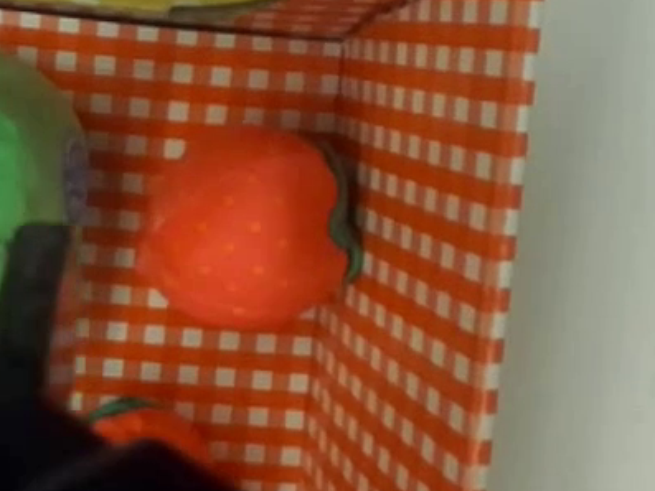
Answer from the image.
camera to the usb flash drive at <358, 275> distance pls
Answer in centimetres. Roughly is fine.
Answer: can't see any usb flash drive
Along the viewing direction, how far away is the point at <642, 388>? Answer in centimetres. Roughly is fine.
Answer: 38
What's the distance to the strawberry at <245, 226> from the camera position? Answer in centimetres. Roughly is fine.
Answer: 29
